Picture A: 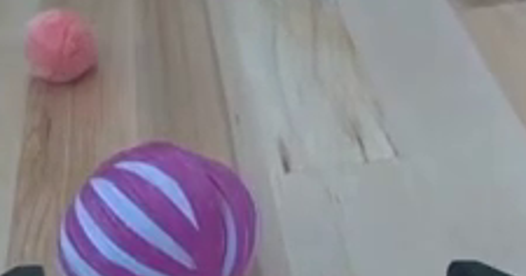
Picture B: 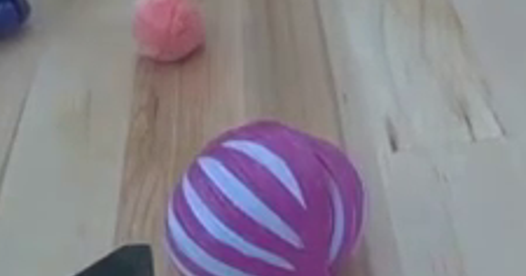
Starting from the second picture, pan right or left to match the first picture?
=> Right
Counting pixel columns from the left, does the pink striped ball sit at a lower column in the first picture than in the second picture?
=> Yes
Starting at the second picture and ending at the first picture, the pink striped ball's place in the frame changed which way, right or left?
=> Left
